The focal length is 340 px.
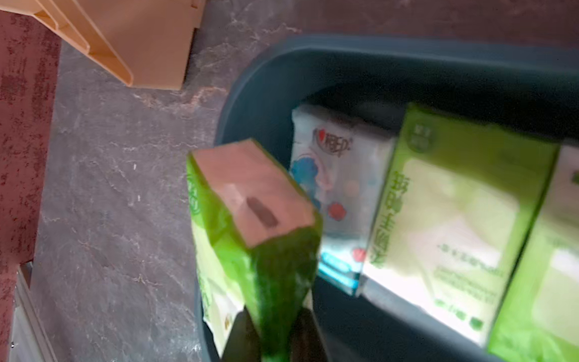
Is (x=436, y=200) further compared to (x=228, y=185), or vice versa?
(x=436, y=200)

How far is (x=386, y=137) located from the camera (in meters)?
0.144

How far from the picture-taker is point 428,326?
17.2cm

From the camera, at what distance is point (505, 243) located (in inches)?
4.82

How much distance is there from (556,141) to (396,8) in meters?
0.092

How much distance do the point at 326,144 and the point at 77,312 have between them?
445mm

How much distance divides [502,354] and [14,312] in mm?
762

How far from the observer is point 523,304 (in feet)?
0.399

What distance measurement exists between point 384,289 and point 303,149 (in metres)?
0.079

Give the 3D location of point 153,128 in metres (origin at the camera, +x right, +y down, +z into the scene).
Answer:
(-0.127, -0.047, 0.306)

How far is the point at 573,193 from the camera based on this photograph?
0.360ft

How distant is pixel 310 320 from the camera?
93 mm

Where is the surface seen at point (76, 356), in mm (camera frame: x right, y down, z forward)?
(-279, 210, 457)

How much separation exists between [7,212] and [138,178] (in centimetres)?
38.6

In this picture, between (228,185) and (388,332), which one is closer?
(228,185)

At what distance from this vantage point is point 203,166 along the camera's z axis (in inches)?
3.92

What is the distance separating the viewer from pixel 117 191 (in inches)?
13.99

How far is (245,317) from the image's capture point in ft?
0.302

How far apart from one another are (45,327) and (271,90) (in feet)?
1.884

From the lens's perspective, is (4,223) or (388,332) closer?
(388,332)

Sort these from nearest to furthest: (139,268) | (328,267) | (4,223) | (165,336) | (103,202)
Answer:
(328,267)
(165,336)
(139,268)
(103,202)
(4,223)

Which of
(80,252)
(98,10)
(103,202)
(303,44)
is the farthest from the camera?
(80,252)

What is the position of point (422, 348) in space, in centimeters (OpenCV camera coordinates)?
(6.3, 7.3, 17.5)
